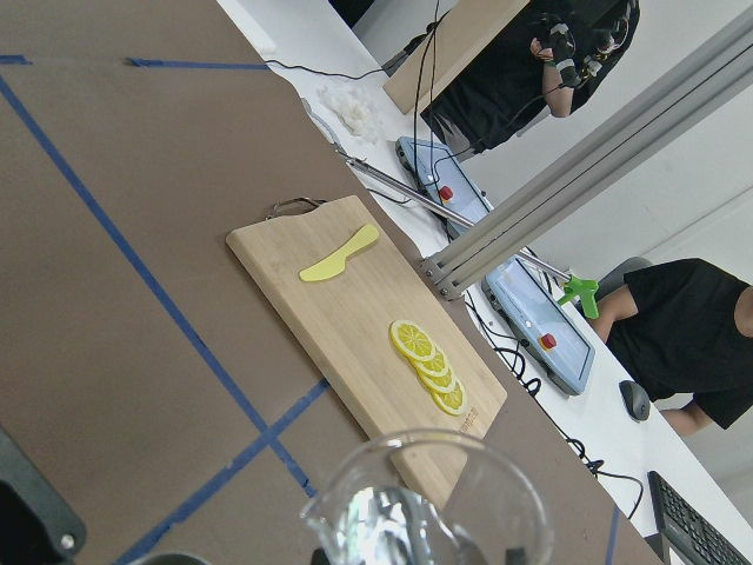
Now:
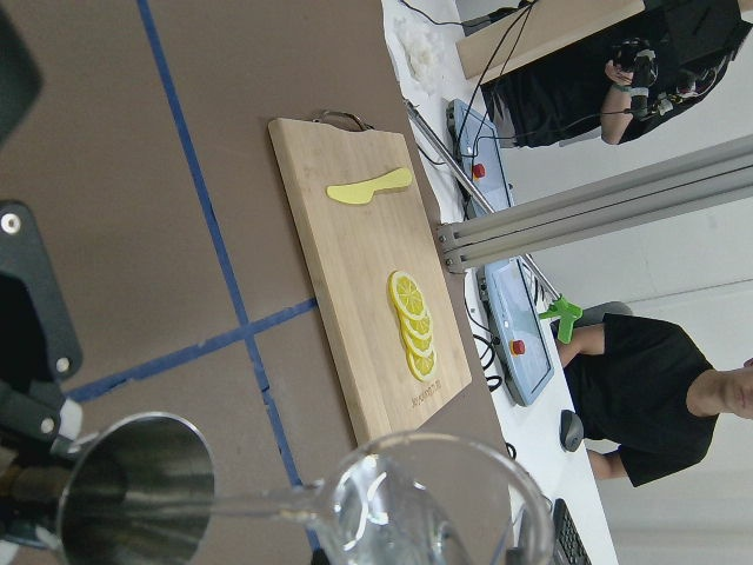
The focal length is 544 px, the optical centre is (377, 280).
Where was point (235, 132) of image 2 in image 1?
[198, 259]
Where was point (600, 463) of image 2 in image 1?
[681, 419]
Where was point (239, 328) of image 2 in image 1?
[261, 436]
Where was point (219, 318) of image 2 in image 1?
[238, 434]
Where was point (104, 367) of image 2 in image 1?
[145, 523]
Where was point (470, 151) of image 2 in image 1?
[430, 178]
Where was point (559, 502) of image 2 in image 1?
[651, 474]
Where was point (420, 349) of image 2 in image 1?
[443, 385]
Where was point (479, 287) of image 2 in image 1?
[489, 299]
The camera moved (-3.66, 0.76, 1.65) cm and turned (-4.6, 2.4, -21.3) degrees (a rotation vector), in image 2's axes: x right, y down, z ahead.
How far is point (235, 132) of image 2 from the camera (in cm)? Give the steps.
Match in image 1: (198, 259)
Lens distortion: small
Without the rotation = (198, 259) rotated by (4.6, -2.4, 21.3) degrees = (199, 146)
Parallax in x = 199 - 235 = -36 px
Pixels from centre = 199 - 377 = -178 px
Depth = (focal length * move right - pixels from centre * move ahead) / parallax = (544 * (-3.66) - (-178) * 1.65) / (-36) = (-1991.04 - (-293.7)) / (-36) = -1697.34 / (-36) = 47.1 cm
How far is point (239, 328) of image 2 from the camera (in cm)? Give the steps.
Match in image 1: (261, 436)
Lens distortion: small
Without the rotation = (261, 436) rotated by (4.6, -2.4, 21.3) degrees = (199, 336)
Parallax in x = 199 - 239 = -40 px
Pixels from centre = 199 - 377 = -178 px
Depth = (focal length * move right - pixels from centre * move ahead) / parallax = (544 * (-3.66) - (-178) * 1.65) / (-40) = (-1991.04 - (-293.7)) / (-40) = -1697.34 / (-40) = 42.4 cm
